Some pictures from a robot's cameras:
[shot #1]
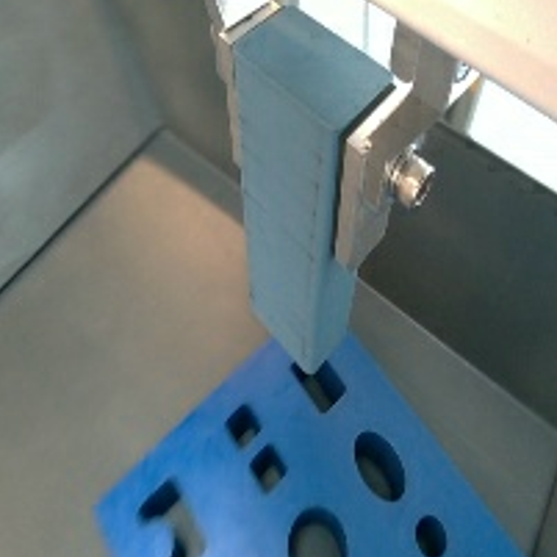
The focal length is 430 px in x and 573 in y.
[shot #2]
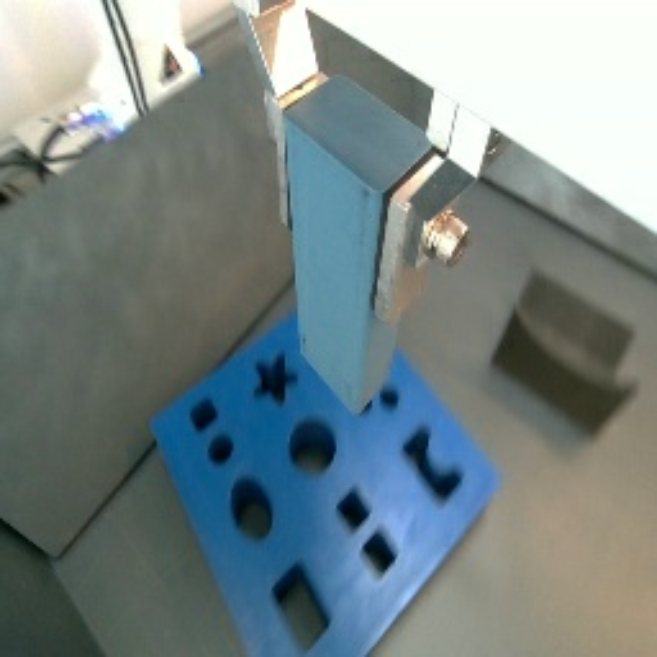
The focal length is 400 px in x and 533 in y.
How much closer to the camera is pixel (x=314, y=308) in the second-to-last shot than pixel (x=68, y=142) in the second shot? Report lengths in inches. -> 17.8 in
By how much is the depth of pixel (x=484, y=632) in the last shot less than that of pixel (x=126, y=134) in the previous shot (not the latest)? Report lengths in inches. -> 7.7 in
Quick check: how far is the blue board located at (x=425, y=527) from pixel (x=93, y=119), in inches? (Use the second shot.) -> about 24.8 in
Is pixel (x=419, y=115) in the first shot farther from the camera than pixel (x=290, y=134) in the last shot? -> nope
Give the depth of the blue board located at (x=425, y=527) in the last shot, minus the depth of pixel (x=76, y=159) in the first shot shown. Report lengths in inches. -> -6.7 in
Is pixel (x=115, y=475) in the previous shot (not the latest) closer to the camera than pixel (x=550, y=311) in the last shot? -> yep
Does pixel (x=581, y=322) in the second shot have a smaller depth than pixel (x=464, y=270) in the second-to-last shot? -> nope
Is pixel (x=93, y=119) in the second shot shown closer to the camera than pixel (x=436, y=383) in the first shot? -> nope
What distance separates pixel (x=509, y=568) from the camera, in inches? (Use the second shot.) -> about 14.2 in
